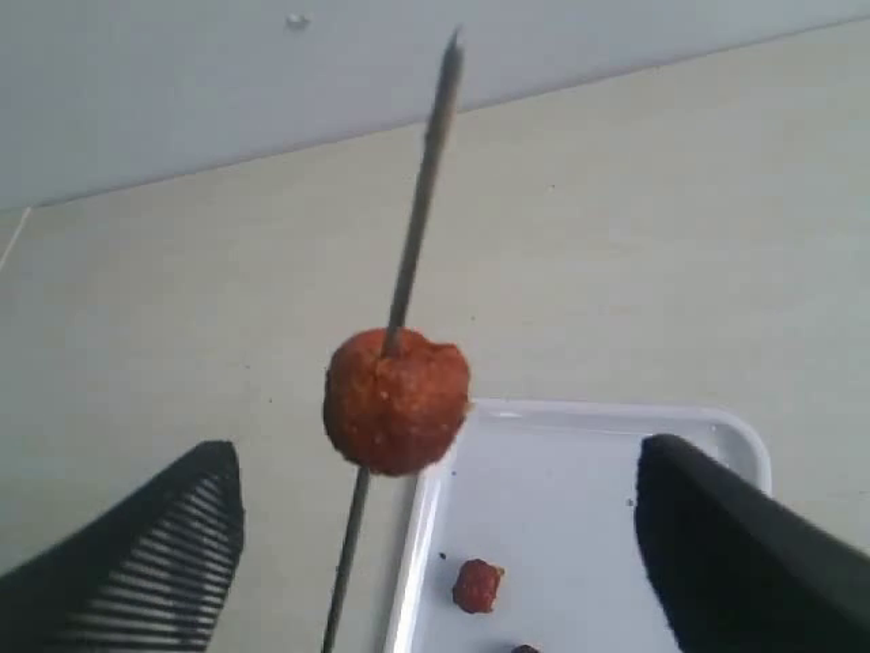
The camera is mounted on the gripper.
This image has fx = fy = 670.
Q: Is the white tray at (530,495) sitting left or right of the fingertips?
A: right
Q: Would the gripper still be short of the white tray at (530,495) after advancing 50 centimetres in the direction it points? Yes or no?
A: no
